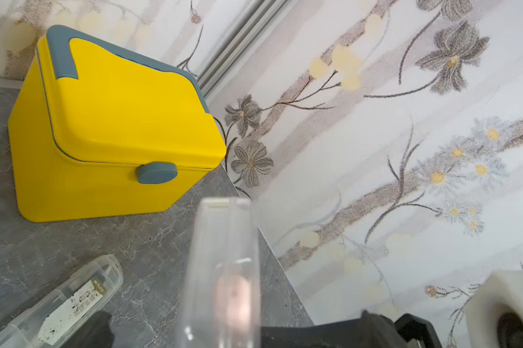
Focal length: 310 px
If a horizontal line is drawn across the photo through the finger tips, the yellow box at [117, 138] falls above it.
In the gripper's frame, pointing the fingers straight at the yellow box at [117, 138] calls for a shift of 0.110 m left and 0.030 m down.
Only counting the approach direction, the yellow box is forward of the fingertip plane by 0.198 m.
